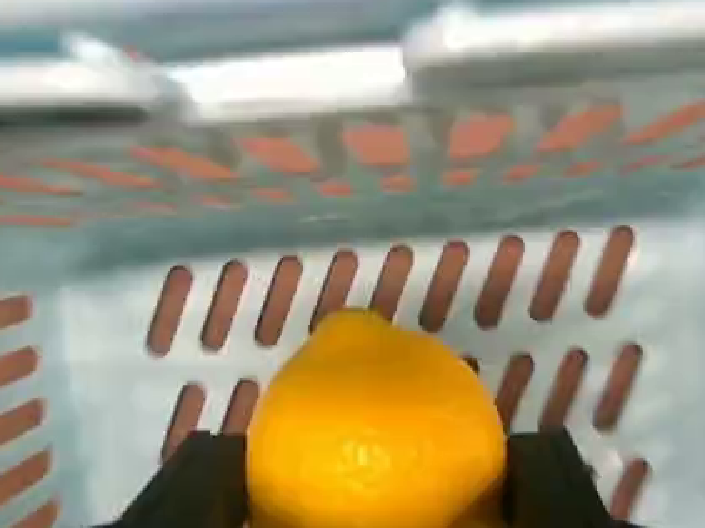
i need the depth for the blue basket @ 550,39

7.3 centimetres

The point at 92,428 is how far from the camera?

26.9 centimetres

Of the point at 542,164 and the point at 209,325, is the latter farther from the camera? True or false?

True

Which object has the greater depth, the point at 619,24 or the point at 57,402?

The point at 57,402

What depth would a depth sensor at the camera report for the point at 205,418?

26.8 centimetres

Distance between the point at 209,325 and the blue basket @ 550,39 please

21.4 centimetres

